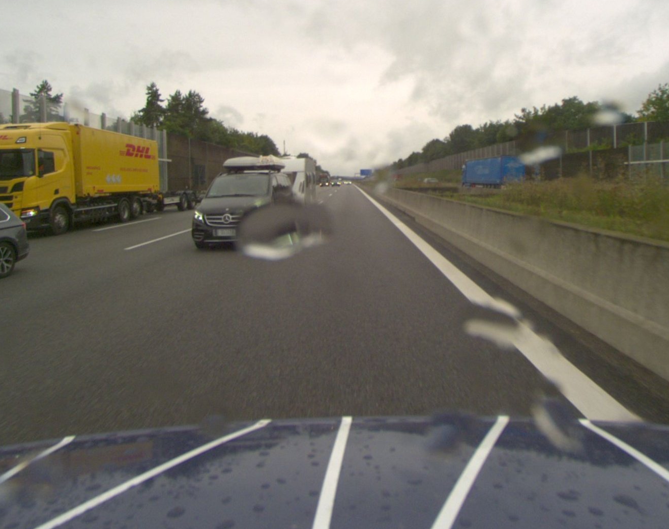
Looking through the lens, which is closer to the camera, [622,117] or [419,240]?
[419,240]

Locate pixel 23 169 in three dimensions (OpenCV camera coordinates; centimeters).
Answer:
(-1130, -352, 1687)

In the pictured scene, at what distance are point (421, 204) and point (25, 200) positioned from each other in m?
12.7

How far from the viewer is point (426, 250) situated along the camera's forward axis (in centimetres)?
1045

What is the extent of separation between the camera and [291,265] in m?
9.31

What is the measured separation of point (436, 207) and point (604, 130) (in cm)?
6780

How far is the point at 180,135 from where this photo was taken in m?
41.7

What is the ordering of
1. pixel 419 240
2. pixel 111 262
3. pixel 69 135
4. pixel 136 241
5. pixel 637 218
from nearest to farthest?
pixel 637 218, pixel 111 262, pixel 419 240, pixel 136 241, pixel 69 135

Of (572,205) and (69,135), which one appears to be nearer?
(572,205)

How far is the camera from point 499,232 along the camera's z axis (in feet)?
24.0

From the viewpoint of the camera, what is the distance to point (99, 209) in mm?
18680

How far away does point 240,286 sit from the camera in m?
7.69

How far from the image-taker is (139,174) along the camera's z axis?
21961 millimetres

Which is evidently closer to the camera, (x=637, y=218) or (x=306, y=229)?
(x=637, y=218)

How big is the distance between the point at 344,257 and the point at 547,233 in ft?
16.0

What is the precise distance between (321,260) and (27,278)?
566 centimetres

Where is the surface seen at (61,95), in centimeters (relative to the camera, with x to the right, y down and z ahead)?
(-3760, -2330, 6206)

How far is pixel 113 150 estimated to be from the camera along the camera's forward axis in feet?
63.8

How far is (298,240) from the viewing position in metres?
12.9

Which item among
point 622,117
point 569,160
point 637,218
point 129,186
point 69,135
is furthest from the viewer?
point 622,117

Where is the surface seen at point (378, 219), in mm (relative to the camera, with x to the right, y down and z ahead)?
(1756, -1818, 17992)

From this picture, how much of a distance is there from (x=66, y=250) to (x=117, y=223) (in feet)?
25.3

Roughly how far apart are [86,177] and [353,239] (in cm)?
1143
